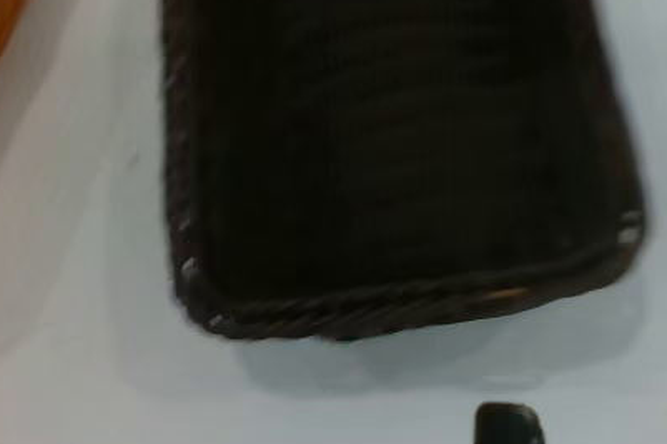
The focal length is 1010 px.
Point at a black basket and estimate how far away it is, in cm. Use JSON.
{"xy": [400, 148], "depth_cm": 56.1}
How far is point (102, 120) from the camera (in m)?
0.604
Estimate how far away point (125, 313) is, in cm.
54.8
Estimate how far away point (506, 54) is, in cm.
57.9
